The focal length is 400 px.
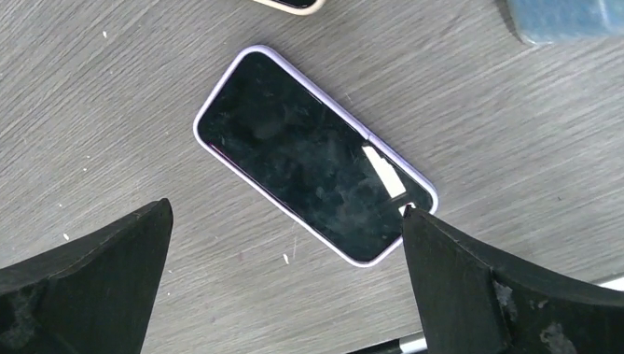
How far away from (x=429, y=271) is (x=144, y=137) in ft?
0.733

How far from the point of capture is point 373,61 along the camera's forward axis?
0.233 metres

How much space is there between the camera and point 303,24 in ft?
0.758

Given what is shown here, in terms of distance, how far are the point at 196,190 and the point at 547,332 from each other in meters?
0.250

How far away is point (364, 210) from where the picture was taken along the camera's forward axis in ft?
0.851

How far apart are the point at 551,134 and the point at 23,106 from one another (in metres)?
0.352

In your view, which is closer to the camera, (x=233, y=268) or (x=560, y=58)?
(x=560, y=58)

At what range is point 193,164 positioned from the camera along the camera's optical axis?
27.9 cm

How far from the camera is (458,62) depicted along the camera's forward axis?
226 mm

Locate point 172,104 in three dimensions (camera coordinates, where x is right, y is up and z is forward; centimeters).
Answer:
(-9.4, 4.9, 26.3)

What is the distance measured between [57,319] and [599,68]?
0.854 feet

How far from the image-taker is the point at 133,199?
0.978 ft

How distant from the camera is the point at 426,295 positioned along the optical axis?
0.126 m

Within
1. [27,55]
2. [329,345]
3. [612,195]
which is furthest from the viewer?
[329,345]

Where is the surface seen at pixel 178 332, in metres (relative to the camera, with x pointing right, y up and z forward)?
(-0.116, -0.135, 0.346)

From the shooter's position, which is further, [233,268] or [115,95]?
[233,268]

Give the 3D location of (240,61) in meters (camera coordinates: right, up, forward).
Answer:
(-0.042, 0.067, 0.231)

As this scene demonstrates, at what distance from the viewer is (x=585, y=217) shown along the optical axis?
0.821ft

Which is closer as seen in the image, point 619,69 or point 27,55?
point 619,69

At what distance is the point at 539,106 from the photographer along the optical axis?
0.230m

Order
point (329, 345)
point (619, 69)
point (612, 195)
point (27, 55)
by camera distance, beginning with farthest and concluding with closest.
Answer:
point (329, 345)
point (27, 55)
point (612, 195)
point (619, 69)

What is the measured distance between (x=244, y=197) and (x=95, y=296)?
189 mm

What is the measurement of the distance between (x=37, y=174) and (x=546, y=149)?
357 millimetres
